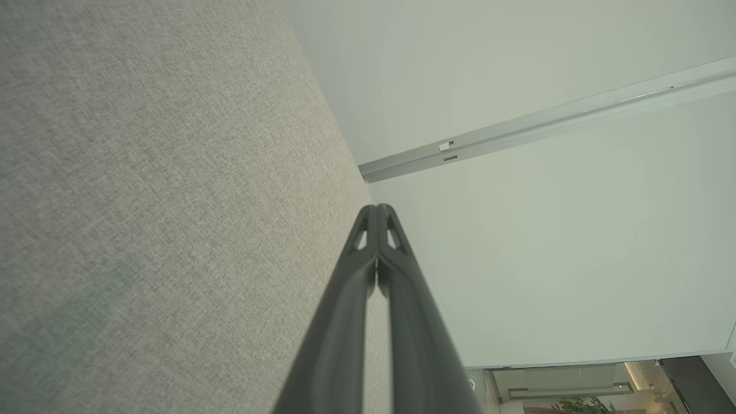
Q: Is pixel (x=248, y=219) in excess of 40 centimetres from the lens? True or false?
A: False.
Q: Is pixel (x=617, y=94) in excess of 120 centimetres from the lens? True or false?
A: False.
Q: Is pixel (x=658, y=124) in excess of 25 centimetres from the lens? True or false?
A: True.
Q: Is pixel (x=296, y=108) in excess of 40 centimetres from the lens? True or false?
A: False.
